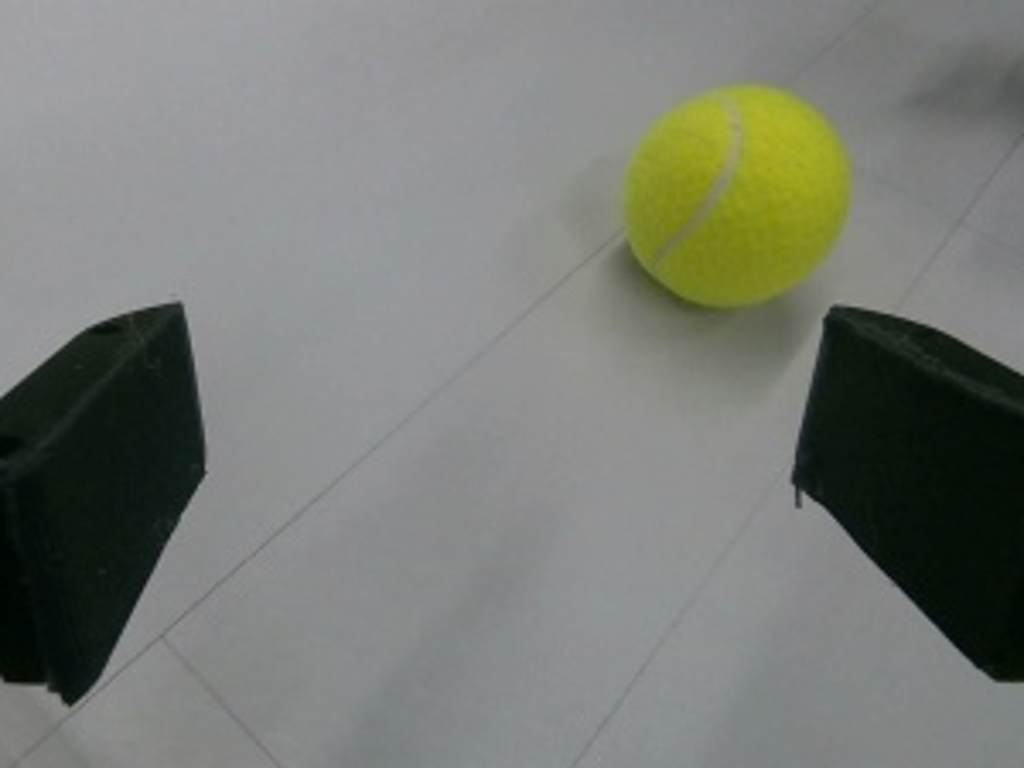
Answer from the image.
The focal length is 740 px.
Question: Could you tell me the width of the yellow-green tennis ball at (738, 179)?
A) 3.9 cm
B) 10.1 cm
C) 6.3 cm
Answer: C

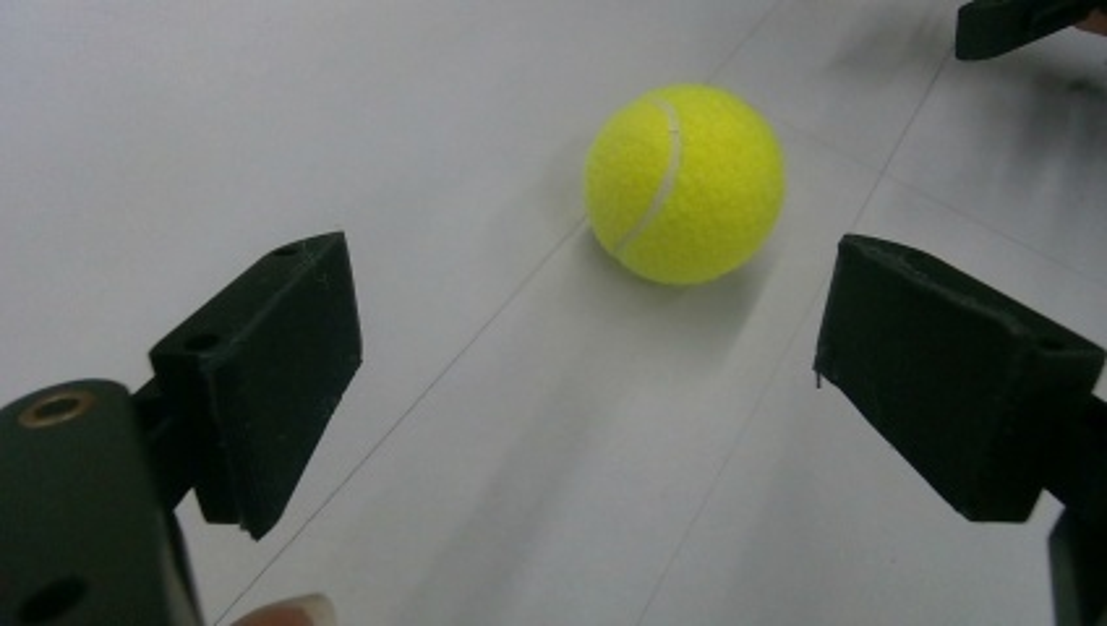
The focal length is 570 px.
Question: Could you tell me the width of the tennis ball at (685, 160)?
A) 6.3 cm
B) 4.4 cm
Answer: A

